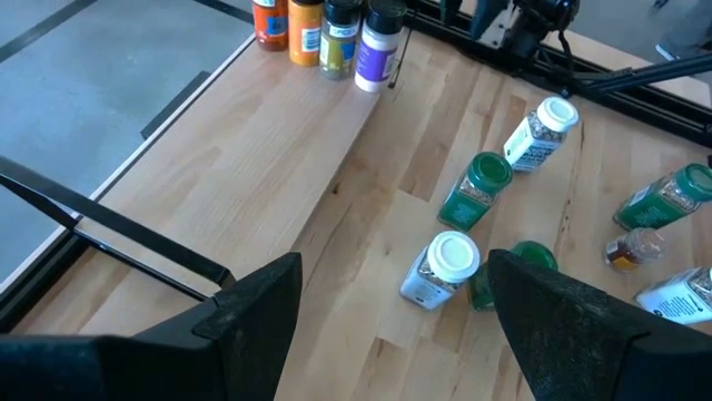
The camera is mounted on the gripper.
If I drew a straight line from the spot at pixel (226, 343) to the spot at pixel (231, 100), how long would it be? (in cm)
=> roughly 43.5 centimeters
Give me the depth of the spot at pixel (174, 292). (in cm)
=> roughly 37.3 centimeters
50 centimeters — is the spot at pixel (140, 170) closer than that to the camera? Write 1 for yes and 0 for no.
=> 1
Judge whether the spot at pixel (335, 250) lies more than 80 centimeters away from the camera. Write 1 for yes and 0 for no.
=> 0
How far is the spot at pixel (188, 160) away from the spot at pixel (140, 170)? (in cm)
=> roughly 4.8 centimeters
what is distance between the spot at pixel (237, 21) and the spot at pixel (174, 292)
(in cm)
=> roughly 174.5 centimeters
